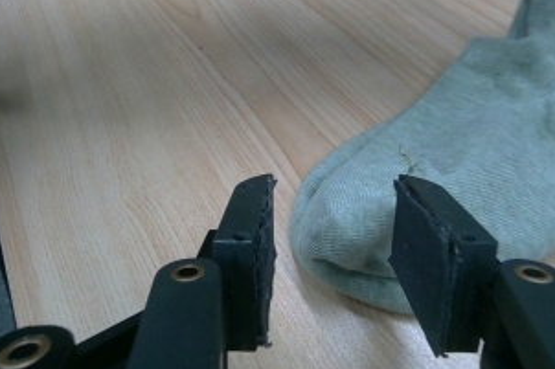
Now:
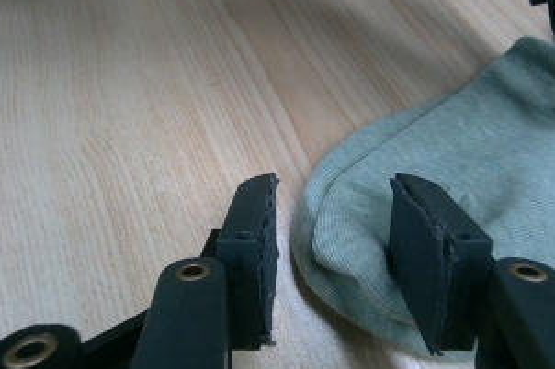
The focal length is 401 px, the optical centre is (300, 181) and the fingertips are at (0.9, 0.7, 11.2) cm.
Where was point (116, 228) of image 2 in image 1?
[162, 259]
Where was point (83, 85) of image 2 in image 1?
[120, 156]
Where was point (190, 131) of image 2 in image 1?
[206, 176]
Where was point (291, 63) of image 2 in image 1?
[277, 106]
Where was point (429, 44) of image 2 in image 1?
[388, 67]
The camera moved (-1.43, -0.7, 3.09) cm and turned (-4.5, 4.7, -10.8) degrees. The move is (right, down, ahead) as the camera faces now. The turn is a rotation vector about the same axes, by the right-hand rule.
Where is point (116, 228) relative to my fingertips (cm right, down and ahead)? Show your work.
In image 1: (162, 259)
Lens distortion: small
Without the rotation = (162, 259) rotated by (4.5, -4.7, 10.8) degrees = (116, 198)
Parallax in y = 198 - 228 = -30 px
Pixels from centre = 198 - 181 = 17 px
Depth = (focal length * move down - pixels from centre * move ahead) / parallax = (401 * (-0.7) - 17 * 3.09) / (-30) = (-280.7 - 52.53) / (-30) = -333.23 / (-30) = 11.1 cm
Right of the camera = (x - centre x) * depth / focal length = (116 - 300) * 11.1 / 401 = -5.1 cm
Down from the camera = (y - centre y) * depth / focal length = (228 - 181) * 11.1 / 401 = 1.3 cm
Offset = (right, down, depth) - fingertips = (-5.1, 1.3, 11.1) - (0.9, 0.7, 11.2) = (-6.0, 0.6, -0.1) cm
Between the fingers? no
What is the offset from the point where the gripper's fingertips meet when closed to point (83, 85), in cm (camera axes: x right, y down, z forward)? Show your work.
In image 1: (120, 156)
Lens distortion: small
Without the rotation = (120, 156) rotated by (4.5, -4.7, 10.8) degrees = (88, 84)
Parallax in x = 88 - 83 = 5 px, too small to triangulate
Estimated depth: about 14.0 cm
Right of the camera = (x - centre x) * depth / focal length = (83 - 300) * 14.0 / 401 = -7.6 cm
Down from the camera = (y - centre y) * depth / focal length = (85 - 181) * 14.0 / 401 = -3.4 cm
Offset = (right, down, depth) - fingertips = (-7.6, -3.4, 14.0) - (0.9, 0.7, 11.2) = (-8.5, -4.1, 2.8) cm
Between the fingers? no
